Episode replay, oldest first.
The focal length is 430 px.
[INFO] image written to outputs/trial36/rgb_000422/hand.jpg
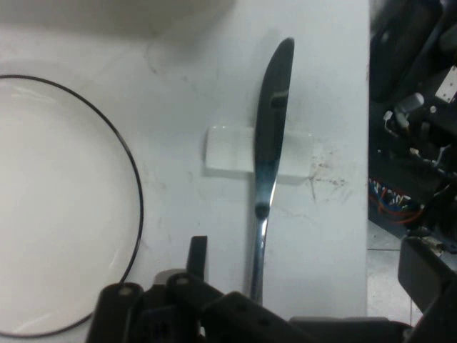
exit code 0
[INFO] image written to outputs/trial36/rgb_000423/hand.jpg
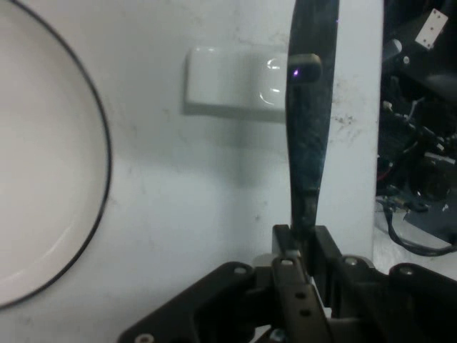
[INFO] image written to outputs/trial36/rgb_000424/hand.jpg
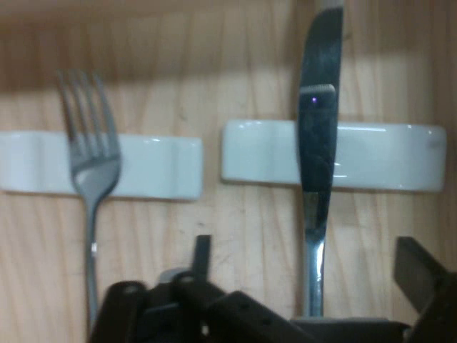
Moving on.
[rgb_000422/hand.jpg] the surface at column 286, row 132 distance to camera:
11.7 inches
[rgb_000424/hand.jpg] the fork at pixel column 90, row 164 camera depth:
9.9 inches
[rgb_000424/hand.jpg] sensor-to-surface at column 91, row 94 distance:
9.9 inches
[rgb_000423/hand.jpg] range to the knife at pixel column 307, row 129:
6.5 inches
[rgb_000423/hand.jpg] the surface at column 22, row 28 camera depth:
9.5 inches
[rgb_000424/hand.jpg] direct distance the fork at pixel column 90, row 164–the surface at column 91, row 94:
1.6 inches
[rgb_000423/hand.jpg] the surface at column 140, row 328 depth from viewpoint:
4.1 inches
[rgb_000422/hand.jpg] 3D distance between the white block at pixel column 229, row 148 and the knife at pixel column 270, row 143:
1.2 inches
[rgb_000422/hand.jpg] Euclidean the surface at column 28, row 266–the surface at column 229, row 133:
7.1 inches
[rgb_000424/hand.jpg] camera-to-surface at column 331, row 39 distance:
9.1 inches
